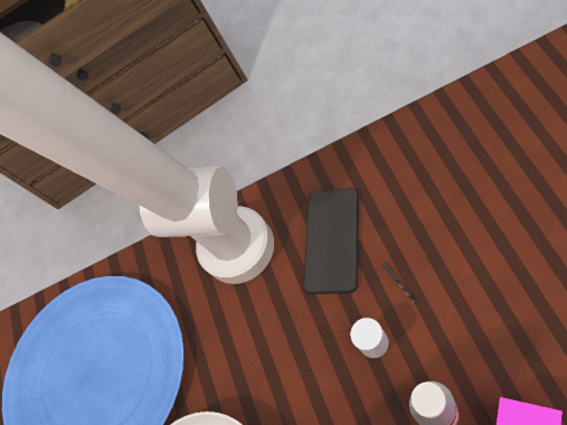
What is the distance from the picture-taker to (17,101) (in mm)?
398

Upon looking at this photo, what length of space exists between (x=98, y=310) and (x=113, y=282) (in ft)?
0.139

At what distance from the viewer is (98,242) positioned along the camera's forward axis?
1.762 metres

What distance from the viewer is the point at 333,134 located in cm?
166.3

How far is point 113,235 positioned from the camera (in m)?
1.756

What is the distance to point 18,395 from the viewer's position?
79.8cm

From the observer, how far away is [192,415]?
683mm

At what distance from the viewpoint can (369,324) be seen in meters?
0.650

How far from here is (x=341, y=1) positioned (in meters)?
1.866

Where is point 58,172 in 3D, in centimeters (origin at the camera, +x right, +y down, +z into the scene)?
(-64.8, -11.6, 173.7)

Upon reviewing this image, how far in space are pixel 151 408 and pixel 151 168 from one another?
0.342 m

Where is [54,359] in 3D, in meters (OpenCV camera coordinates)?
(-0.307, 0.198, 0.815)

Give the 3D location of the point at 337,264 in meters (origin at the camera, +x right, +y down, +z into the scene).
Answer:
(0.069, 0.066, 0.737)

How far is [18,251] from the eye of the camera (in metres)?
1.843
